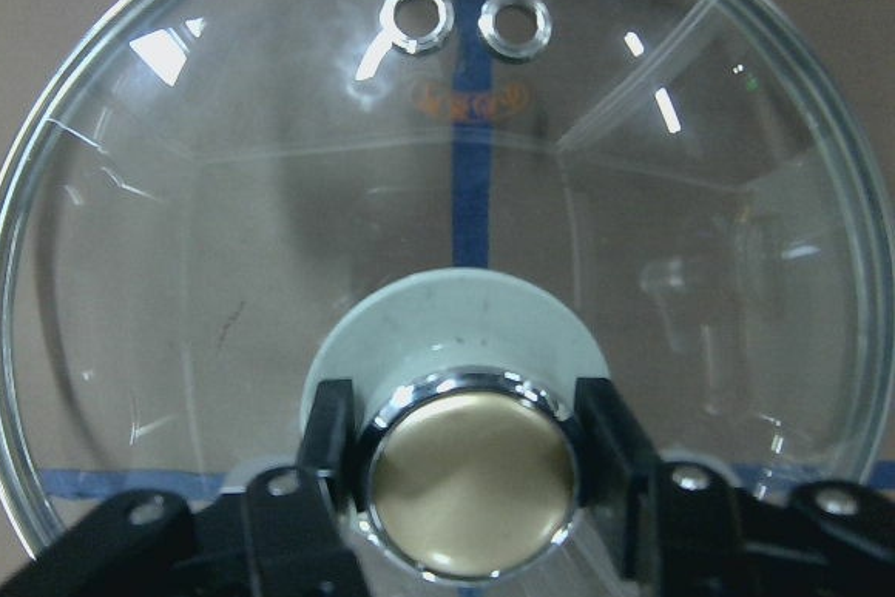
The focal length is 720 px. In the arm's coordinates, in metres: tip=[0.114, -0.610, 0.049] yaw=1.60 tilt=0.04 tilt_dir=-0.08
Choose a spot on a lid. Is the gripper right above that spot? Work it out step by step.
Lid: pixel (218, 188)
Where the gripper would land: (465, 422)
Gap right in the image ~ -0.065 m
Gap up in the image ~ 0.046 m
Image right, in the arm's axes = (cos(yaw), sin(yaw)) = (cos(1.60), sin(1.60)) = (-0.029, 1.000)
Image up, in the arm's axes = (-sin(yaw), cos(yaw)) = (-1.000, -0.029)
Move = gap right * image right + gap up * image up = -0.065 * (-0.029, 1.000) + 0.046 * (-1.000, -0.029) = (-0.044, -0.066) m
Target = tip + move = (0.114, -0.610) + (-0.044, -0.066) = (0.070, -0.676) m
Distance to move = sqrt((-0.044)**2 + (-0.066)**2) = 0.079 m
Lined up (within 0.02 m)? 0.079 >= 0.02, so no
